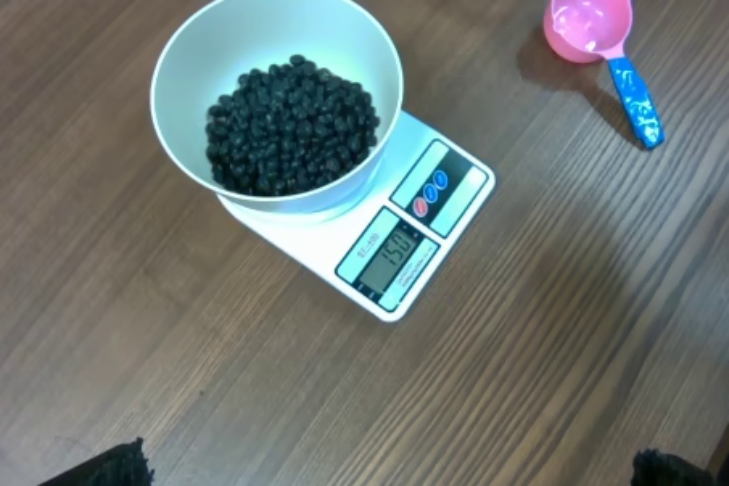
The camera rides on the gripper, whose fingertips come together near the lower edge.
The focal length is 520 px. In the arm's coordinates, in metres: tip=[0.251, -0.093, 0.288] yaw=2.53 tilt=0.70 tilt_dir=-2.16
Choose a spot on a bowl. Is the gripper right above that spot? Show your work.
Bowl: pixel (243, 34)
Where the gripper would land: (411, 436)
Error right in the image ≈ -0.126 m
Error up in the image ≈ 0.289 m
Image right, in the arm's axes = (cos(yaw), sin(yaw)) = (cos(2.53), sin(2.53)) = (-0.819, 0.574)
Image up, in the arm's axes = (-sin(yaw), cos(yaw)) = (-0.574, -0.819)
Move = error right · image right + error up · image up = -0.126 · (-0.819, 0.574) + 0.289 · (-0.574, -0.819) = (-0.063, -0.309) m
Target = tip + move = (0.251, -0.093) + (-0.063, -0.309) = (0.188, -0.402) m
Distance to move = √((-0.063)² + (-0.309)²) = 0.315 m
Lined up (within 0.02 m)? 0.315 ≥ 0.02, so no
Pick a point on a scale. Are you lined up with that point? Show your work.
Scale: pixel (375, 243)
Where the gripper would land: (411, 436)
Error right in the image ≈ -0.028 m
Error up in the image ≈ 0.144 m
Image right, in the arm's axes = (cos(yaw), sin(yaw)) = (cos(2.53), sin(2.53)) = (-0.819, 0.574)
Image up, in the arm's axes = (-sin(yaw), cos(yaw)) = (-0.574, -0.819)
Move = error right · image right + error up · image up = -0.028 · (-0.819, 0.574) + 0.144 · (-0.574, -0.819) = (-0.060, -0.134) m
Target = tip + move = (0.251, -0.093) + (-0.060, -0.134) = (0.191, -0.227) m
Distance to move = √((-0.060)² + (-0.134)²) = 0.147 m
Lined up (within 0.02 m)? 0.147 ≥ 0.02, so no
